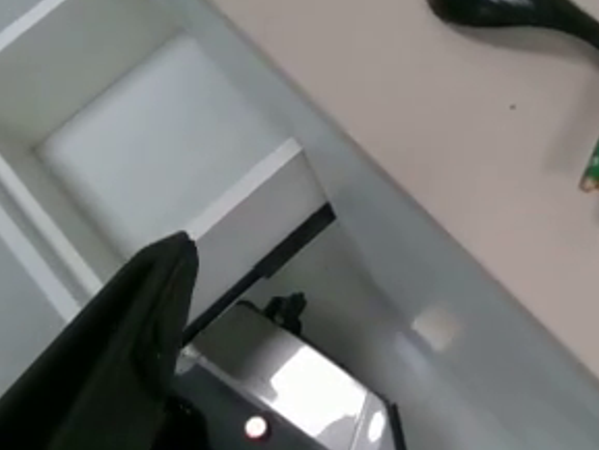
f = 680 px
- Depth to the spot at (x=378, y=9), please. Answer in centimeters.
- 34.3 centimetres
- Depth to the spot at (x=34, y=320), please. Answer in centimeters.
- 123.2 centimetres
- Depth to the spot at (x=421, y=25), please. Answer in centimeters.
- 33.4 centimetres
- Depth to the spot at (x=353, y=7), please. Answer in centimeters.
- 34.6 centimetres
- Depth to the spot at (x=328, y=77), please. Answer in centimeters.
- 33.6 centimetres
